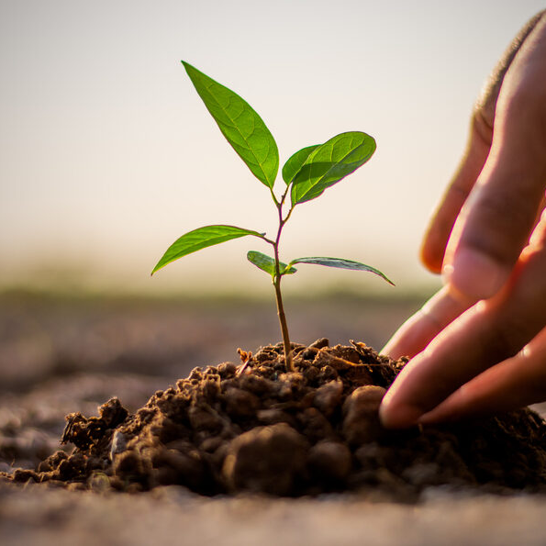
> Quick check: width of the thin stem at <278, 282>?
Probably around 0.1 inches.
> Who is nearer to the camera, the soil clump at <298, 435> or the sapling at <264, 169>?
That's the soil clump.
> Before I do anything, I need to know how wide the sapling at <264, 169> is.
Approximately 3.3 inches.
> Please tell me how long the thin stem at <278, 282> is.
About 2.4 inches.
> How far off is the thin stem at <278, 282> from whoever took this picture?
Estimated at 9.0 inches.
